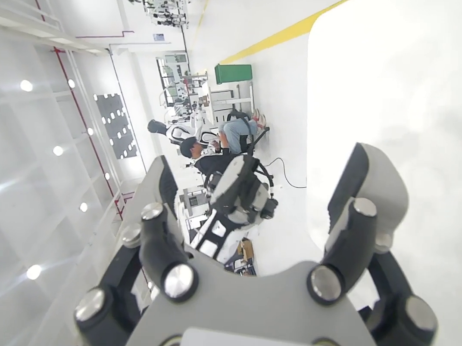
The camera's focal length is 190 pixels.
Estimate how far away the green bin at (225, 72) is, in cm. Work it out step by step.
Actual size: about 49.6 cm
Edges: (215, 74), (251, 70)
Apparent size = sqrt((251 - 215)^2 + (74 - 70)^2) = 36 px
Depth = focal length * actual size / apparent size = 190 * 49.6 / 36 = 261.8 cm
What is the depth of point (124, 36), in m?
6.051
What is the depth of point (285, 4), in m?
1.627
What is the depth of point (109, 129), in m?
6.446
